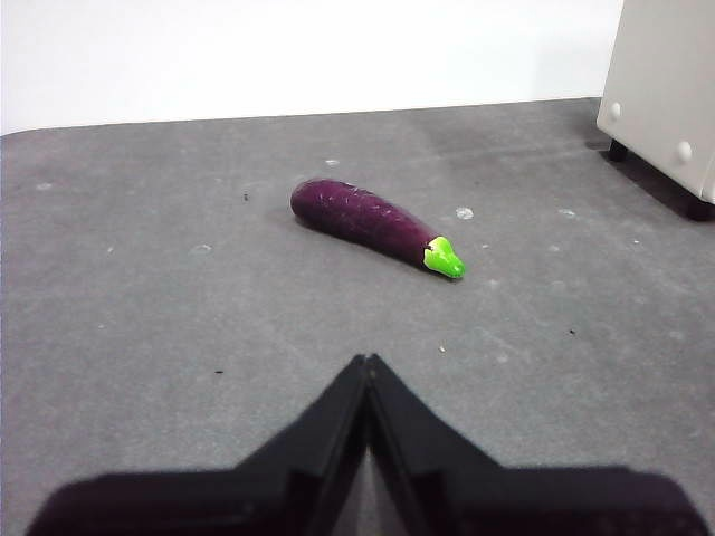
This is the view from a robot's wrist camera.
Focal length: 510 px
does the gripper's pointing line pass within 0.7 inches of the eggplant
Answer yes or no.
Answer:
no
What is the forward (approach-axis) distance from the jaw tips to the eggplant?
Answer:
10.6 inches
